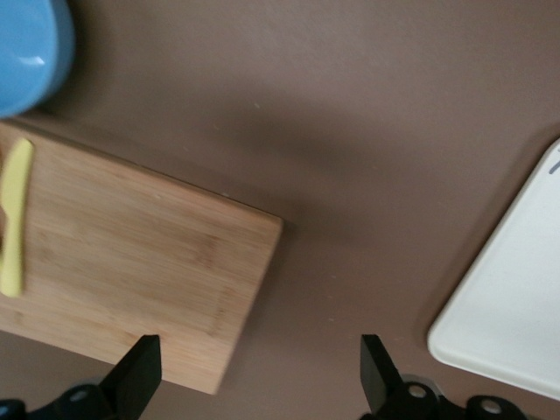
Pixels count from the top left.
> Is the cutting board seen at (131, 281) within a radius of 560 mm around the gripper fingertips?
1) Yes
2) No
1
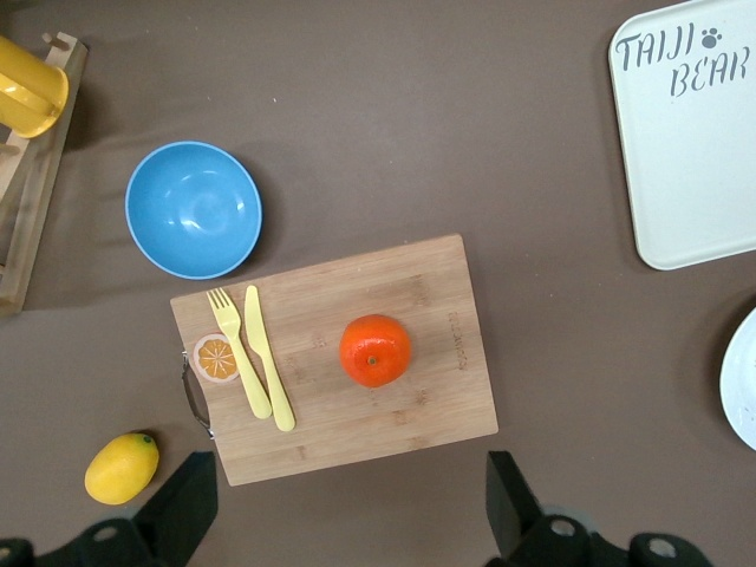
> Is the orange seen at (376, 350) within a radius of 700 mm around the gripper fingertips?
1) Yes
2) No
1
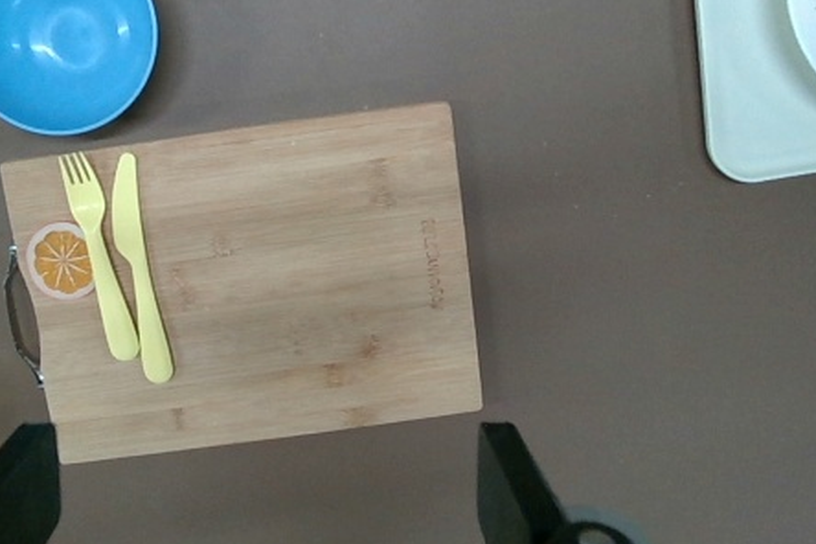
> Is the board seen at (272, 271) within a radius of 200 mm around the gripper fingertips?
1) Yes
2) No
2
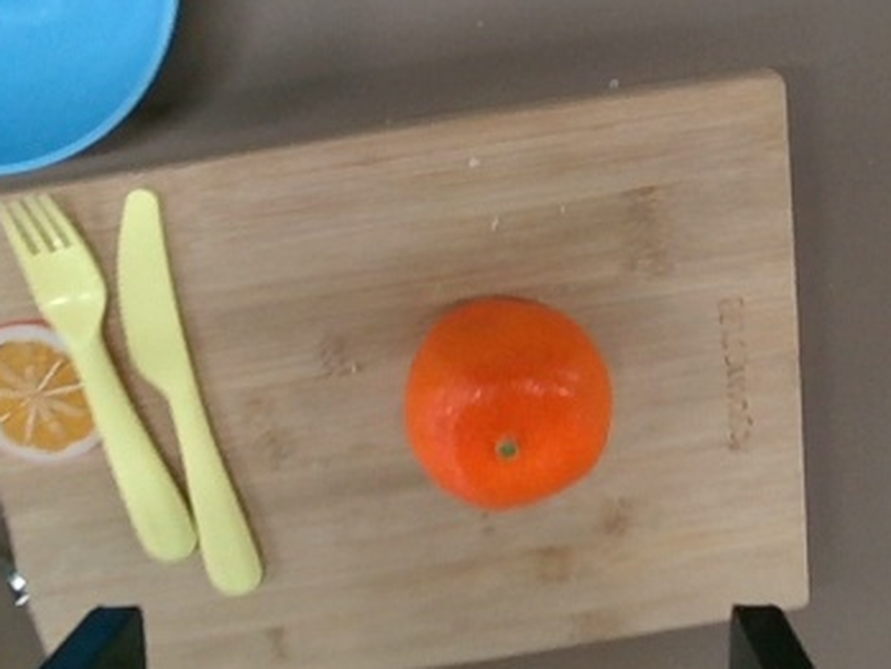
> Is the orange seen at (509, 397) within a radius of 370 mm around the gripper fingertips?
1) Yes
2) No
1
